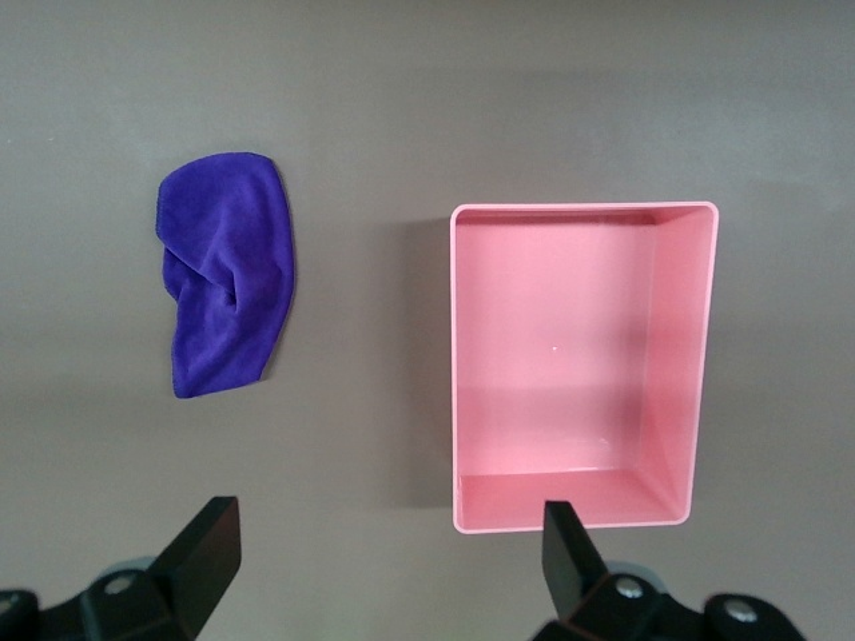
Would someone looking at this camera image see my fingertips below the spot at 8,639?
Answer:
no
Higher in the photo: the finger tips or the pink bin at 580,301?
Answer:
the pink bin at 580,301
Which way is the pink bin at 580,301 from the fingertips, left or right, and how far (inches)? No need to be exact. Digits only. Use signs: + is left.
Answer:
-7
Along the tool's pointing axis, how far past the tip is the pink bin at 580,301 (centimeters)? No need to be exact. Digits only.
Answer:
41
